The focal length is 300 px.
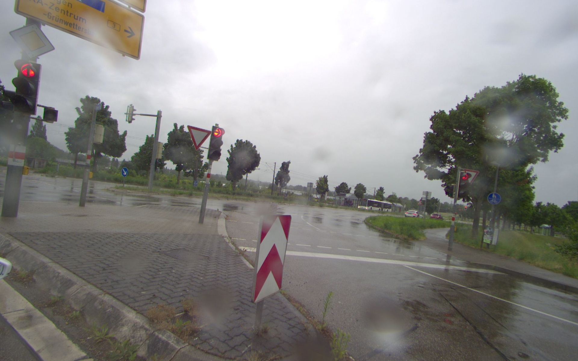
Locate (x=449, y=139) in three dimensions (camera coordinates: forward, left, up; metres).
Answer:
(18.29, -9.79, 2.93)

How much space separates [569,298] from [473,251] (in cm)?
665

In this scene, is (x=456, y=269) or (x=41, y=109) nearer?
(x=41, y=109)

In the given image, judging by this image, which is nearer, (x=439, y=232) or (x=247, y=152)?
(x=439, y=232)

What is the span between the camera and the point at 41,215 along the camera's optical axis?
756 centimetres

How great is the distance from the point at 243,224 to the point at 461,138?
518 inches

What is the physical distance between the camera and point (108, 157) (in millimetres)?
37997

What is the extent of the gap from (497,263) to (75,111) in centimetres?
4427

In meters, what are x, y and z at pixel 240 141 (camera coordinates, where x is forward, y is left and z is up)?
(49.97, 8.28, 7.62)

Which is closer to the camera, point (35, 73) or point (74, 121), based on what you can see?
point (35, 73)

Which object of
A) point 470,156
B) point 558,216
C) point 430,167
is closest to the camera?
point 470,156

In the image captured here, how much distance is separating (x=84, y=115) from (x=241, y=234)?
123 ft

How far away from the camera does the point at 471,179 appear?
13.5 m

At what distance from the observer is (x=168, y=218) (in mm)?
10266

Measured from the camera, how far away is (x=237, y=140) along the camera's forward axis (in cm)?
5142

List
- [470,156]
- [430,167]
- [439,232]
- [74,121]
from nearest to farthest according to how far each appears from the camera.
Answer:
[470,156]
[430,167]
[439,232]
[74,121]

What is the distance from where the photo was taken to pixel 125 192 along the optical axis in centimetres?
1871

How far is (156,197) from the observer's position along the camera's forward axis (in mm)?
20498

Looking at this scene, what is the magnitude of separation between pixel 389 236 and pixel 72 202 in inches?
590

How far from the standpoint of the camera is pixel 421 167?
68.3ft

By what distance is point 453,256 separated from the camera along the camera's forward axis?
39.9ft

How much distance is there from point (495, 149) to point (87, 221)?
18.9 meters

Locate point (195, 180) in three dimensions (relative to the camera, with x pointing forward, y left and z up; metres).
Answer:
(51.40, 16.43, 1.44)
